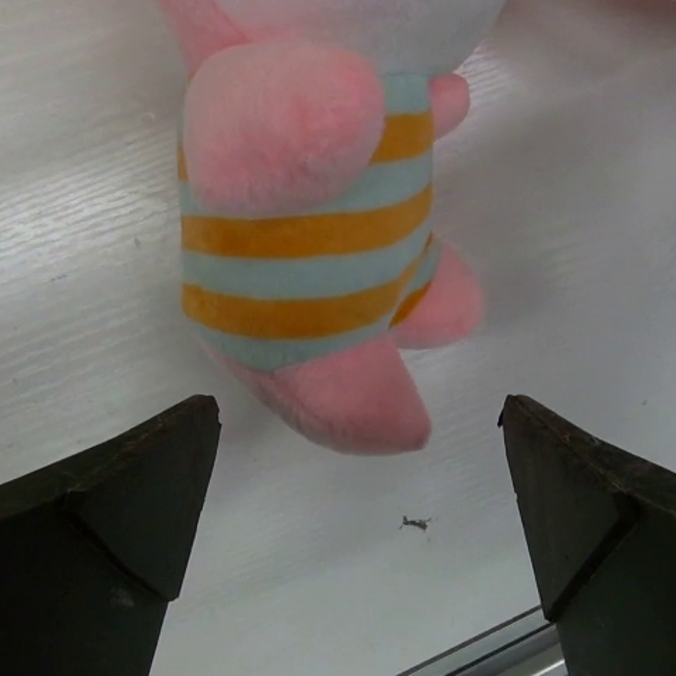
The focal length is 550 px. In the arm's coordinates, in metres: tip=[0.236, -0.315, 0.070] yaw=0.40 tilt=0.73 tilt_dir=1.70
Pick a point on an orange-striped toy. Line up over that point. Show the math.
Orange-striped toy: at (300, 254)
Spot straight below the gripper: (359, 405)
Error right in the picture ≈ -0.016 m
Error up in the picture ≈ 0.042 m
Picture right, in the arm's axes = (cos(yaw), sin(yaw)) = (cos(0.40), sin(0.40)) = (0.921, 0.389)
Picture up, in the arm's axes = (-sin(yaw), cos(yaw)) = (-0.389, 0.921)
Move = error right · picture right + error up · picture up = -0.016 · (0.921, 0.389) + 0.042 · (-0.389, 0.921) = (-0.031, 0.032) m
Goal = tip + move = (0.236, -0.315) + (-0.031, 0.032) = (0.205, -0.283) m
Length of the move = √((-0.031)² + 0.032²) = 0.045 m
Lined up before moving (within 0.02 m)? 0.045 ≥ 0.02, so no
